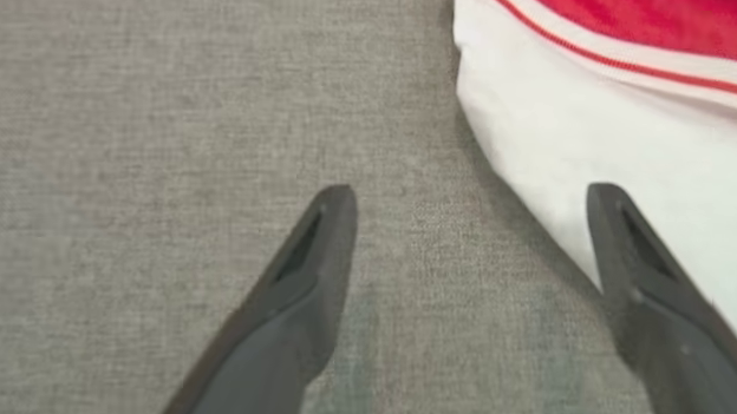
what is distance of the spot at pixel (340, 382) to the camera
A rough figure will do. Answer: 0.14 metres
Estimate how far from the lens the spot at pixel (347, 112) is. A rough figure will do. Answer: 0.17 metres
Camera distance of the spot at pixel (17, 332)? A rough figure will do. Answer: 0.15 metres
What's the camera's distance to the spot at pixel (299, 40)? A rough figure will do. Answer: 0.18 metres
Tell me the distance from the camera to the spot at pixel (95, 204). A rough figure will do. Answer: 0.16 metres
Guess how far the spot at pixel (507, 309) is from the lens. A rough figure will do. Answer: 0.15 metres
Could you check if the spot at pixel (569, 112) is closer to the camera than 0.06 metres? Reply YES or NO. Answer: NO
